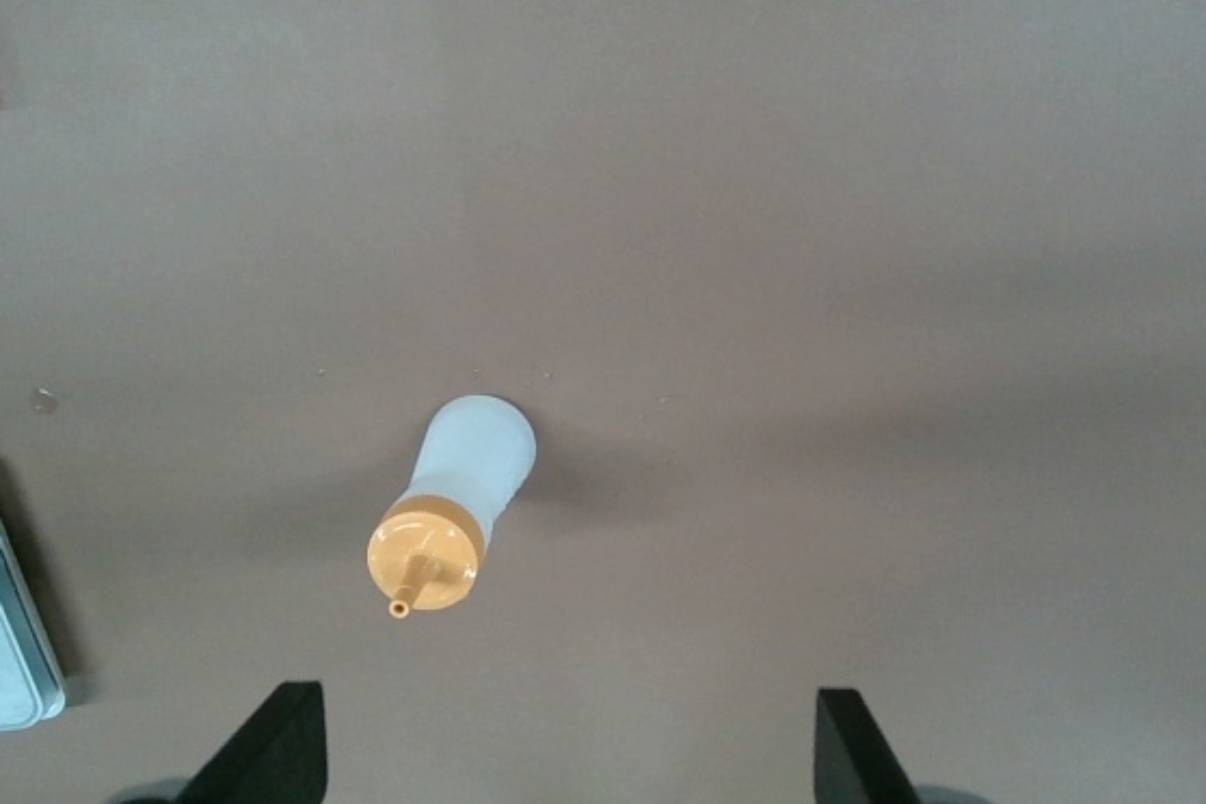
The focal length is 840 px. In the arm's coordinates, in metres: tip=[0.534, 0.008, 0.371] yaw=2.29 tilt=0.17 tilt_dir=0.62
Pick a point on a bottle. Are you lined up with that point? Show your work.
Bottle: at (426, 547)
Going straight down, the gripper lands at: (618, 328)
Gap right in the picture ≈ -0.087 m
Gap up in the picture ≈ -0.072 m
Picture right, in the arm's axes = (cos(yaw), sin(yaw)) = (cos(2.29), sin(2.29)) = (-0.659, 0.752)
Picture up, in the arm's axes = (-sin(yaw), cos(yaw)) = (-0.752, -0.659)
Move = gap right × picture right + gap up × picture up = -0.087 × (-0.659, 0.752) + (-0.072) × (-0.752, -0.659) = (0.111, -0.018) m
Target = tip + move = (0.534, 0.008) + (0.111, -0.018) = (0.645, -0.010) m
Length of the move = √(0.111² + (-0.018)²) = 0.112 m
Lined up (within 0.02 m)? 0.112 ≥ 0.02, so no
